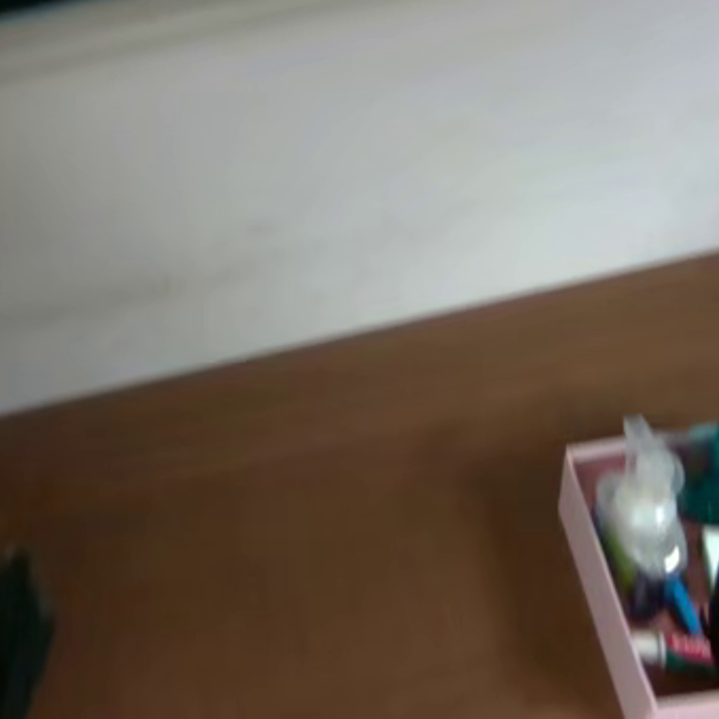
* **the bottle at (639, 493) left or right of hand:** Right.
* **the bottle at (639, 493) approach depth from the jaw tips:** 300 mm.
